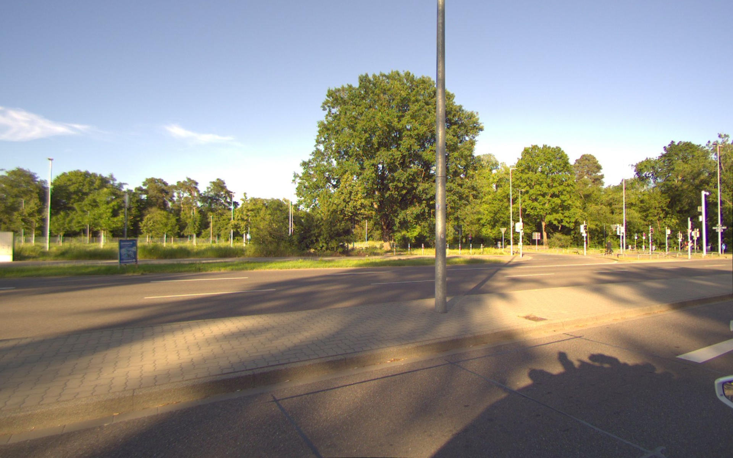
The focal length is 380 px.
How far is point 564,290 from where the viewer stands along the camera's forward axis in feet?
29.5

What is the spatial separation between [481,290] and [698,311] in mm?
4180

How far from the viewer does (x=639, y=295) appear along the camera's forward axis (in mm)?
8355

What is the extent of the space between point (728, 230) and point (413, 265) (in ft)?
253

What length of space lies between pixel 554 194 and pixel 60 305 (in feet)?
262

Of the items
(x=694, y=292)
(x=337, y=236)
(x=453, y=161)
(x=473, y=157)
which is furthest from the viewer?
(x=473, y=157)

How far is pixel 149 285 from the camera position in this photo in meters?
9.87

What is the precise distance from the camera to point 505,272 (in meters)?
14.5

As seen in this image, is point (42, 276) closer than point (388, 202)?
Yes

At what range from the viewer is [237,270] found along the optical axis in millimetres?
14320

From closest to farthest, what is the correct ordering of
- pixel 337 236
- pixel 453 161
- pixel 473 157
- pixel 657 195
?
1. pixel 337 236
2. pixel 453 161
3. pixel 473 157
4. pixel 657 195

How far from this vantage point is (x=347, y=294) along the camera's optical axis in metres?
8.54

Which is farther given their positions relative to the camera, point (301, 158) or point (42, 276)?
point (301, 158)

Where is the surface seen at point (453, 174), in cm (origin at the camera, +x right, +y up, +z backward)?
(891, 579, -3993)

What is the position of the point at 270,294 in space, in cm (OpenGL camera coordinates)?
(-222, -136, -846)

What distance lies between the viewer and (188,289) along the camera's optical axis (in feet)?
30.2

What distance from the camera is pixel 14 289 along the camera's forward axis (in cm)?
887

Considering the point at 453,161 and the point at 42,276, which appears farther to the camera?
the point at 453,161

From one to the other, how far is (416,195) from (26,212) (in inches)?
1845

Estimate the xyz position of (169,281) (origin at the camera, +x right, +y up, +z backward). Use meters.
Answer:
(-5.73, -1.35, -10.77)

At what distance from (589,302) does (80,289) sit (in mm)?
11349

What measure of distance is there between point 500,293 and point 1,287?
11947 mm

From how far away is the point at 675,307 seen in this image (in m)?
7.85
